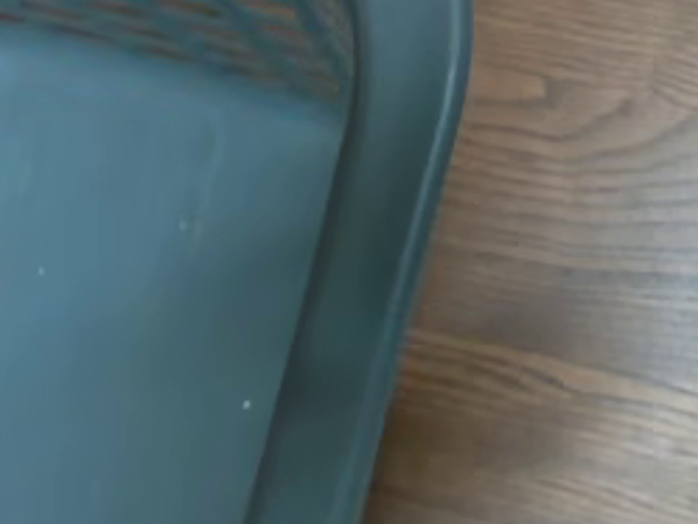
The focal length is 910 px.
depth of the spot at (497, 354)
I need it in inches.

16.1

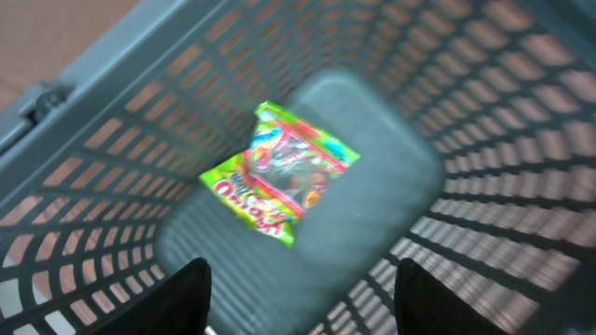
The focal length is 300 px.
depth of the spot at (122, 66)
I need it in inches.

6.3

